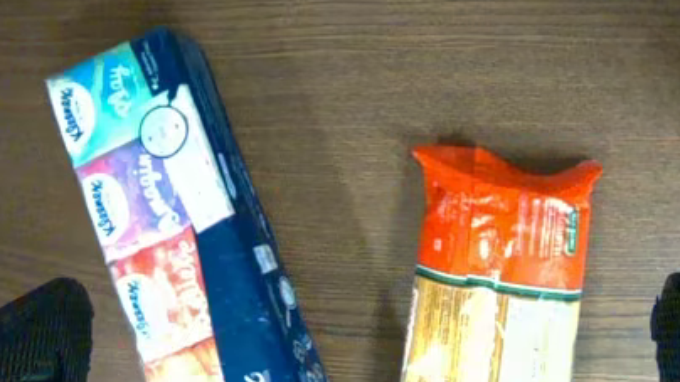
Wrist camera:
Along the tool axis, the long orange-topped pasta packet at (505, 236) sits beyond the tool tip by 0.143 metres.
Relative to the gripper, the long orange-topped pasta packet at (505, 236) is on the right.
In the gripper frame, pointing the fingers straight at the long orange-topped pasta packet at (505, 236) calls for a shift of 0.058 metres to the right and 0.099 metres down.
